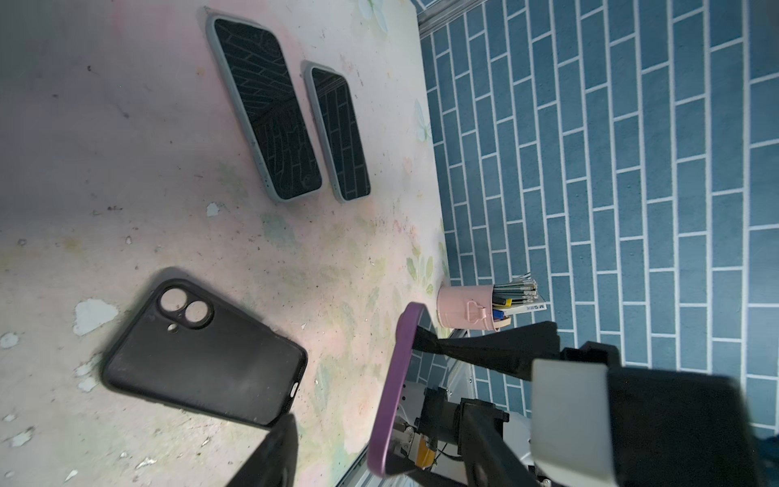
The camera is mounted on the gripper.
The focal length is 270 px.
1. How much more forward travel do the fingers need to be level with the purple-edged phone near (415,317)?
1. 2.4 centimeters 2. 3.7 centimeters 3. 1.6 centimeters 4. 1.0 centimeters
2
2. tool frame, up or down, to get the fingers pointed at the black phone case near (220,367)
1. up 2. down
2
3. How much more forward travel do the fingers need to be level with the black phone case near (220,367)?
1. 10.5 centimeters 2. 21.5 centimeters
1
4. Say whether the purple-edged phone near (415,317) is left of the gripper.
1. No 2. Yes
1
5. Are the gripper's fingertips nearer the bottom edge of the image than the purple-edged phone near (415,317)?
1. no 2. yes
2
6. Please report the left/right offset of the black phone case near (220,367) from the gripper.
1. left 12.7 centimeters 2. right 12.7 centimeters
1
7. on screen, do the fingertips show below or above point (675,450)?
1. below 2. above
2
